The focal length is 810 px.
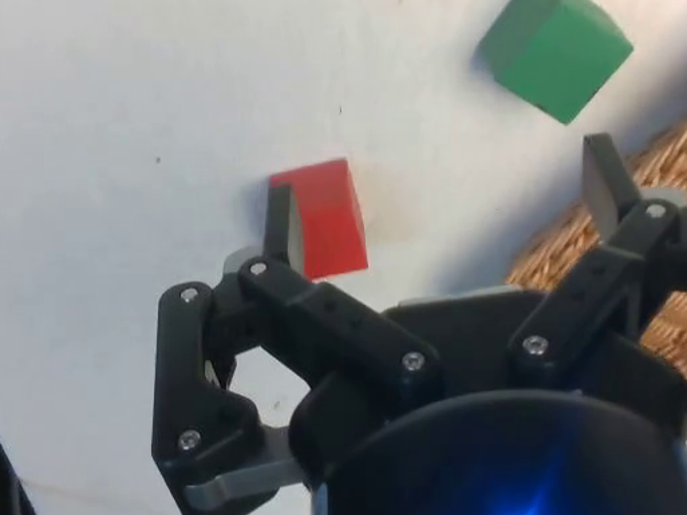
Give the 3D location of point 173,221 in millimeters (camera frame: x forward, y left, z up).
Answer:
(520, 109, 23)

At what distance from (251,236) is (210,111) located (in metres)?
0.090

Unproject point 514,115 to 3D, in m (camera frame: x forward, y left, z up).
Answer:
(0.485, -0.100, 0.083)

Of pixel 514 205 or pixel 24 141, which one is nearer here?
pixel 24 141

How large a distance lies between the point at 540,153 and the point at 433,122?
0.230ft

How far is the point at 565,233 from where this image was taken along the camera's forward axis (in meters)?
0.466

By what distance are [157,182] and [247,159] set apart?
0.058m

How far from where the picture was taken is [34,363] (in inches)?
23.20

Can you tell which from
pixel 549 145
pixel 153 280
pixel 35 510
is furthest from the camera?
pixel 35 510

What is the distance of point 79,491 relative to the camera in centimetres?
67.9

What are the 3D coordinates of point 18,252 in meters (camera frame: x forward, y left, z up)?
(0.530, 0.212, 0.003)

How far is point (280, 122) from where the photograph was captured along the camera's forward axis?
1.579 ft

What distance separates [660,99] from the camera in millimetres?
484

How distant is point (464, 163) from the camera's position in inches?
19.80

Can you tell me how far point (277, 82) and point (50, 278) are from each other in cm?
21.1

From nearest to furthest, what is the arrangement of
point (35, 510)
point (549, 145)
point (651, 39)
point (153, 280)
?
point (651, 39) < point (549, 145) < point (153, 280) < point (35, 510)

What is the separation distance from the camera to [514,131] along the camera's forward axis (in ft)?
1.612

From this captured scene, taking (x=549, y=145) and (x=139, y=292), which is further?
(x=139, y=292)

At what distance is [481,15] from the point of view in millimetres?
449

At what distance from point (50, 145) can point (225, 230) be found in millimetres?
117

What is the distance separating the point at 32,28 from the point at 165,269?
17.1cm

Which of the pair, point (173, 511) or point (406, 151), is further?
point (173, 511)

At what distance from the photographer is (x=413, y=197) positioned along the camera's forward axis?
0.516 meters
